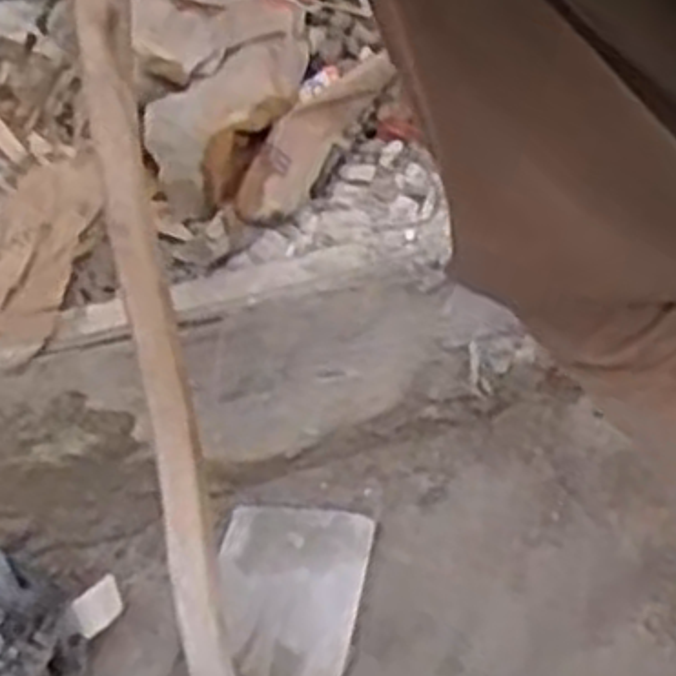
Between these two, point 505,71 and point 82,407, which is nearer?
point 505,71

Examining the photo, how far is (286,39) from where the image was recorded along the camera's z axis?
1.280 meters

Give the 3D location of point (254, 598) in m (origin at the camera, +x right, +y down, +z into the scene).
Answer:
(-0.082, 0.259, 1.320)

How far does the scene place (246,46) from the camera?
1266mm

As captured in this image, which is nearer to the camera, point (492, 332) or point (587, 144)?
point (587, 144)

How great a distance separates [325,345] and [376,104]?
25.0 centimetres

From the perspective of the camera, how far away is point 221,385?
1242 mm

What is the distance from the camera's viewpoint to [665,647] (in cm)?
126.1

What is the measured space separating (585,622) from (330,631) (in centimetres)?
25.6

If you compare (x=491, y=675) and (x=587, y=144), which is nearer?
(x=587, y=144)

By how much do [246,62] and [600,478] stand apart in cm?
59.0

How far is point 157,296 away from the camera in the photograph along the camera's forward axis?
3.335 feet

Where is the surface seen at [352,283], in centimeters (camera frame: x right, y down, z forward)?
(1.4, -5.2, 121.2)

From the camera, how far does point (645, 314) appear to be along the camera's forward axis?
407 mm

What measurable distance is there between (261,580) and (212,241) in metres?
0.361

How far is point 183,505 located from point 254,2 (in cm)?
51.0

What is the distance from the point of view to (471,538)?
1.384 metres

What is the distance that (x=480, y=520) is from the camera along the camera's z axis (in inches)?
55.06

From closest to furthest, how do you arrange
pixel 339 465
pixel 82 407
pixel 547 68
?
pixel 547 68 → pixel 82 407 → pixel 339 465

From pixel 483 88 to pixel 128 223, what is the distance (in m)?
0.717

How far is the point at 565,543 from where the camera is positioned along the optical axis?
1.372m

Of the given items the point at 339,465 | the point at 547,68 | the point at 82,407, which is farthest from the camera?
the point at 339,465

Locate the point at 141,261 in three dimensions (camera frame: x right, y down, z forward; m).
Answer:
(-0.151, -0.060, 1.007)
